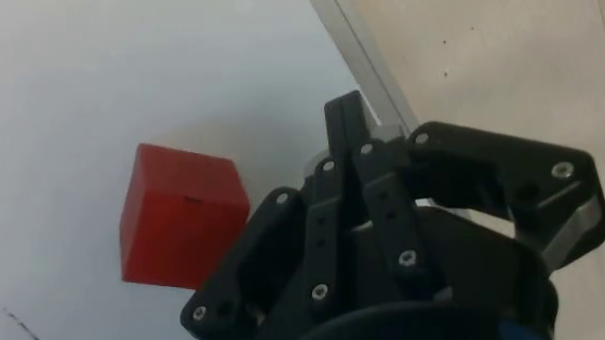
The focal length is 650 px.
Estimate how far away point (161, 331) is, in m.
0.388
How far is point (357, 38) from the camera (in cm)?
32.8
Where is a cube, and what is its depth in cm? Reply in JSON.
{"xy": [185, 213], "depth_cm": 28.9}
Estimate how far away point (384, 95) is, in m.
0.341
